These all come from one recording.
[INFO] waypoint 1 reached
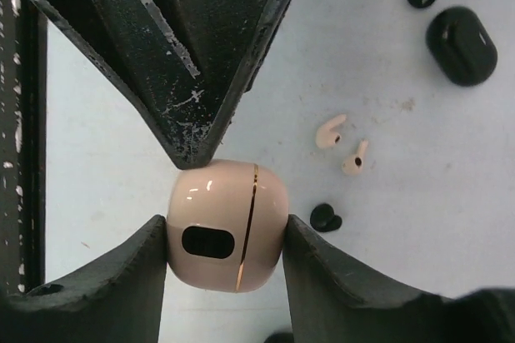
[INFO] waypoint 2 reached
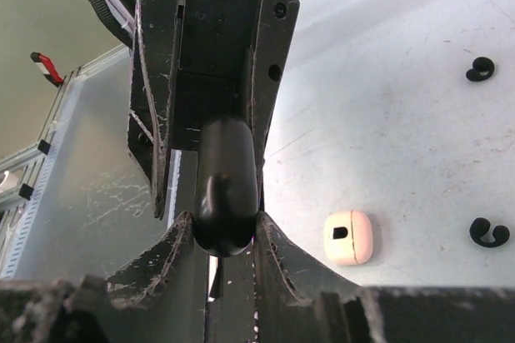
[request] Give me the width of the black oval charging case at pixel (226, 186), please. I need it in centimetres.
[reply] 2.2 cm
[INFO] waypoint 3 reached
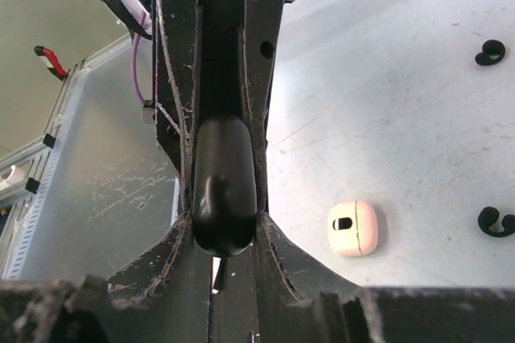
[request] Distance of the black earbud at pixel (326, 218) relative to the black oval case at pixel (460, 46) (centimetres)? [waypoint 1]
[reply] 16.2 cm
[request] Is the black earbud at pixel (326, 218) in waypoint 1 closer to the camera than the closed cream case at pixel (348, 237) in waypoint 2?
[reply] yes
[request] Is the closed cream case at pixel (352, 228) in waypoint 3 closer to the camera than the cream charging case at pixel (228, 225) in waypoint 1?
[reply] no
